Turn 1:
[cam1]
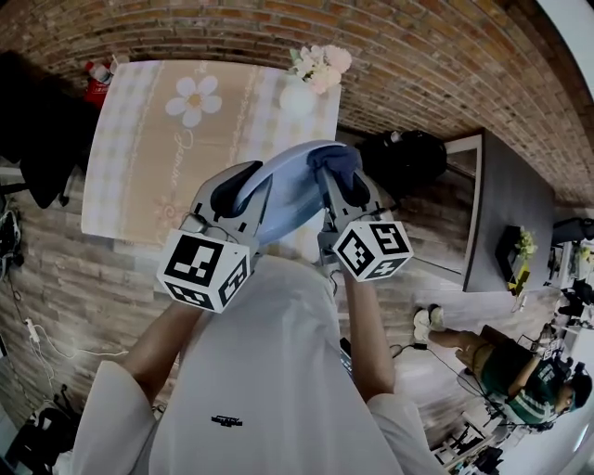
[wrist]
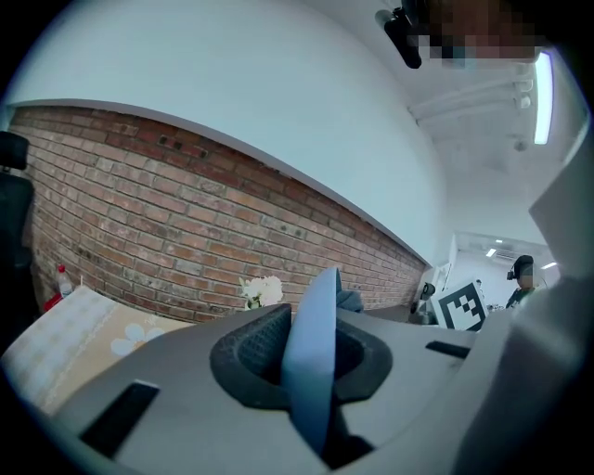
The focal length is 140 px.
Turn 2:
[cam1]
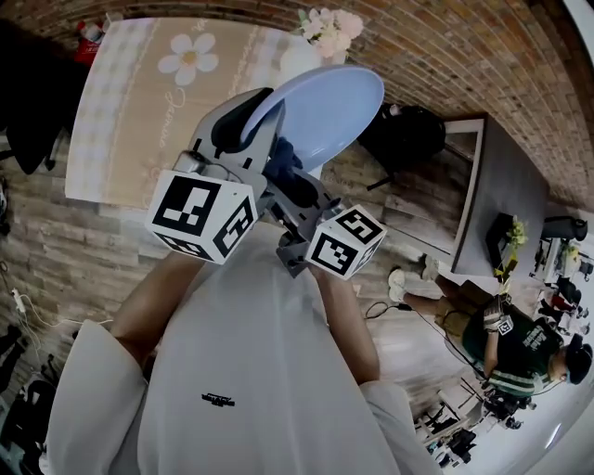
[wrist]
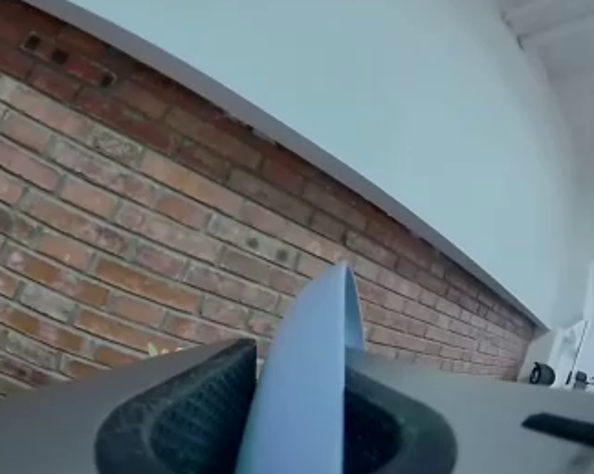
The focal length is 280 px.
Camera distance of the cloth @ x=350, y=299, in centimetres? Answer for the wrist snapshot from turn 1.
18.4
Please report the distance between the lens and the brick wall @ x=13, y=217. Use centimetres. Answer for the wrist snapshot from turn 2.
39.3
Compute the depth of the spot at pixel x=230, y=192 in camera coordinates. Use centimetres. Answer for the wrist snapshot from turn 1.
56.3
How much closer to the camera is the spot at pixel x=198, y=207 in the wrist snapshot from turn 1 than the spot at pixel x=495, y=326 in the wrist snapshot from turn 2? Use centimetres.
96.2
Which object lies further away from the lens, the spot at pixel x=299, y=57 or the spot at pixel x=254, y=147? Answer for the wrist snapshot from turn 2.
spot at pixel x=254, y=147
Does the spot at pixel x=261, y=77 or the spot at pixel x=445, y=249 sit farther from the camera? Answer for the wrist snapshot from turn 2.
spot at pixel x=445, y=249
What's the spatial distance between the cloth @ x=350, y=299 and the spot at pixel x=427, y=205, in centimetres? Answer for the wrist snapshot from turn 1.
169.1
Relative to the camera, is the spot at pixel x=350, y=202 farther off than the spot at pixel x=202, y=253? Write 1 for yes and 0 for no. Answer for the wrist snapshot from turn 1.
1
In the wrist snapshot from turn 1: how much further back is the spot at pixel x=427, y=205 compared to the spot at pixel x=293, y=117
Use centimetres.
68.8
